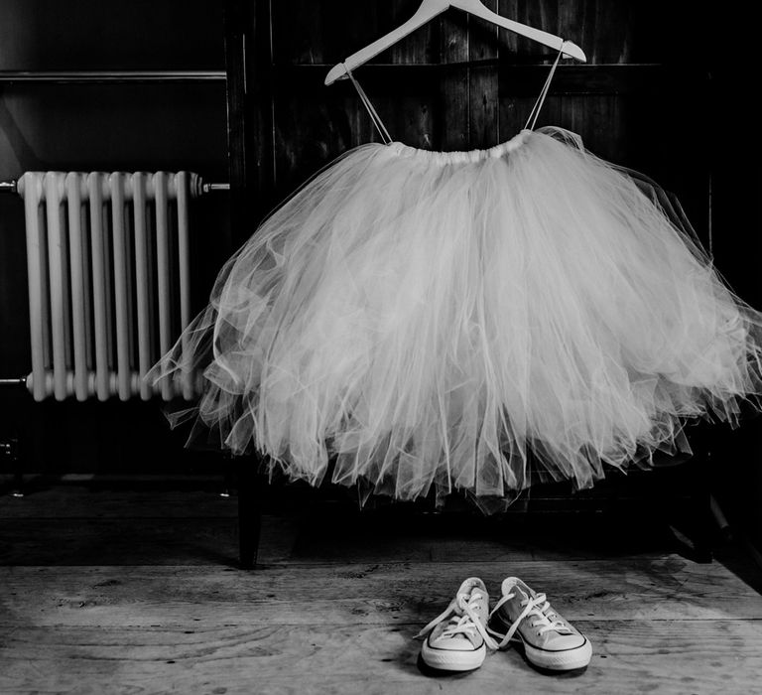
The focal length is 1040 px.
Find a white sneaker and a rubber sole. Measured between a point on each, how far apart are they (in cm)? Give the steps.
White sneaker: at (538, 628), depth ~ 157.5 cm
Rubber sole: at (560, 657), depth ~ 153.7 cm
Difference across the image ~ 4.2 cm
Depth difference = 157.5 - 153.7 = 3.8 cm
Total distance = sqrt(difference across the image**2 + depth difference**2) = sqrt(4.2**2 + 3.8**2) = 5.7 cm
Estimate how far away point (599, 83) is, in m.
1.88
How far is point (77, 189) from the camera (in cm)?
222.9
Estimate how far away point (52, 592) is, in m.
1.79
